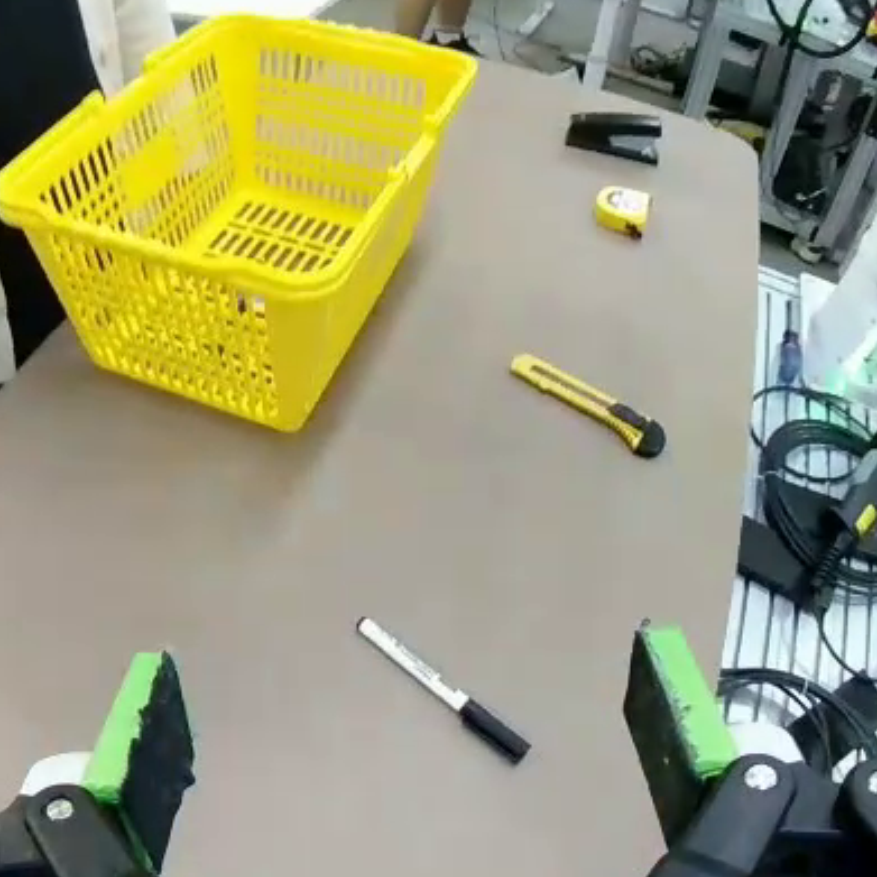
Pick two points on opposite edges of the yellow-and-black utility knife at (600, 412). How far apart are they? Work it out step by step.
True size ≈ 14.4 cm
Opposite edges: (511, 363), (662, 447)
Size in pixels = √((662 − 511)² + (447 − 363)²) = 173 px
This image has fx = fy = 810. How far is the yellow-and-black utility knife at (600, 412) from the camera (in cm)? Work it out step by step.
Distance from the camera = focal length × true size ÷ size in pixels = 810 × 14.4 ÷ 173 = 67.4 cm
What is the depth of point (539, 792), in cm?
45.3
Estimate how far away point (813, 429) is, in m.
0.854
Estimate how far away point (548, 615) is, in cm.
53.4
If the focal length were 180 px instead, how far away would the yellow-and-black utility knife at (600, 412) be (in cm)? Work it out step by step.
Distance from the camera = focal length × true size ÷ size in pixels = 180 × 14.4 ÷ 173 = 15.0 cm
